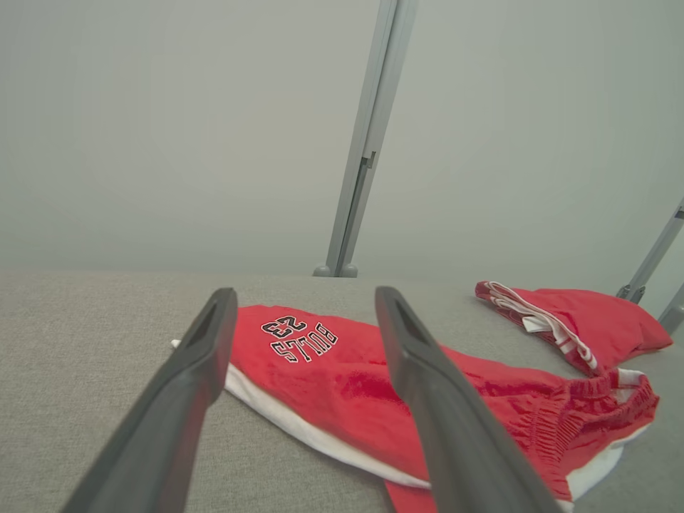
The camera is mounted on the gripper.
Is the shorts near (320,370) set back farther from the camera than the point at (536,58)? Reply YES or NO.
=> NO.
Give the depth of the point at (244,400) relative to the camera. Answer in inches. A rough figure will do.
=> 9 inches.
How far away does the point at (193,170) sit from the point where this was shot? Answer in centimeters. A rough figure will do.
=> 60 centimeters.
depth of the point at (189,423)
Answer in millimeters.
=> 64 millimeters.
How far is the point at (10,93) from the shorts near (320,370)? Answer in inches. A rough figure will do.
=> 25 inches.
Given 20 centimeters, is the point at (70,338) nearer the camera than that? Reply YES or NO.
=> NO.
